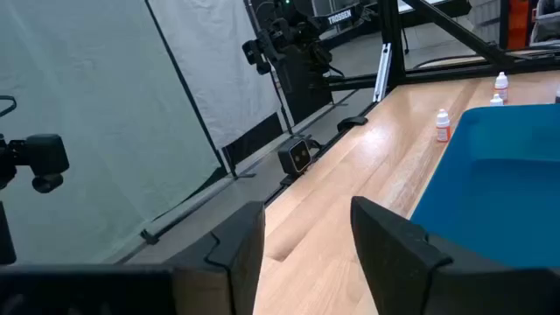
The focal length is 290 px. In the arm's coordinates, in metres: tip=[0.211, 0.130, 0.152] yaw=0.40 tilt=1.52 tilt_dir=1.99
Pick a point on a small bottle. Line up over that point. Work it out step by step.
Small bottle: pixel (442, 122)
Going straight down, the gripper lands: below the image
Offset right in the image ≈ 0.204 m
Offset up in the image ≈ 0.319 m
Image right, in the arm's axes = (cos(yaw), sin(yaw)) = (cos(0.40), sin(0.40)) = (0.921, 0.389)
Image up, in the arm's axes = (-sin(yaw), cos(yaw)) = (-0.389, 0.921)
Move = offset right × image right + offset up × image up = 0.204 × (0.921, 0.389) + 0.319 × (-0.389, 0.921) = (0.064, 0.373) m
Goal = tip + move = (0.211, 0.130) + (0.064, 0.373) = (0.275, 0.503) m
Length of the move = √(0.064² + 0.373²) = 0.378 m
Lined up already (within 0.02 m)? 0.378 ≥ 0.02, so no
